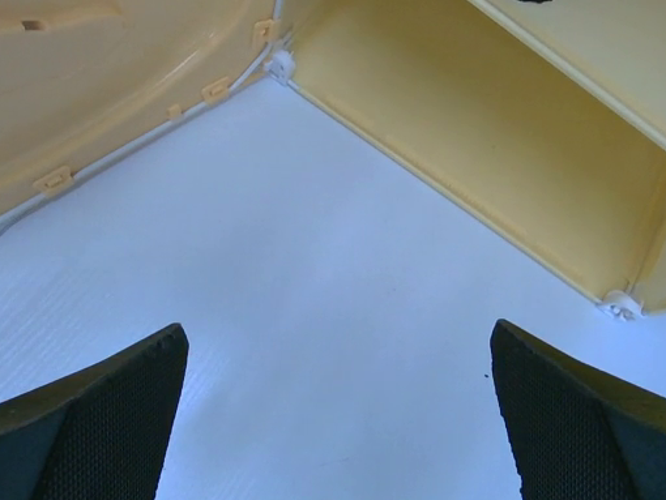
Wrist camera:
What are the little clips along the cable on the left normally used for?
They are normally used to hold a cable neatly in place.

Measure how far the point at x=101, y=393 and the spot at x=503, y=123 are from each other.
42.2 cm

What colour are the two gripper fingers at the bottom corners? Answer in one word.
Black

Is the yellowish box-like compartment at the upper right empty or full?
The part of it that can be seen looks empty.

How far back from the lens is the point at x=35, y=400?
9.1 cm

